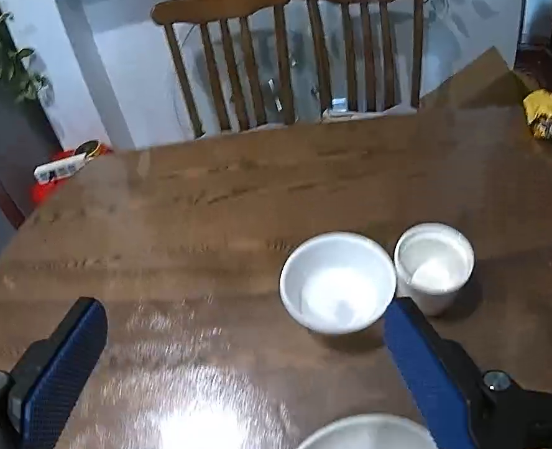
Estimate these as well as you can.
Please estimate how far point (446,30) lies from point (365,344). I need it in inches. 54.5 in
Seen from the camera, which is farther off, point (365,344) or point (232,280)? Point (232,280)
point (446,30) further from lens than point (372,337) Yes
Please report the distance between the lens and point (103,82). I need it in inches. 52.6 in
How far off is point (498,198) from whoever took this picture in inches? 19.0 in
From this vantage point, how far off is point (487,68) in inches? 52.1 in
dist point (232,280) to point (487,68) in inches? 57.6 in
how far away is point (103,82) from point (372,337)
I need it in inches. 55.6 in
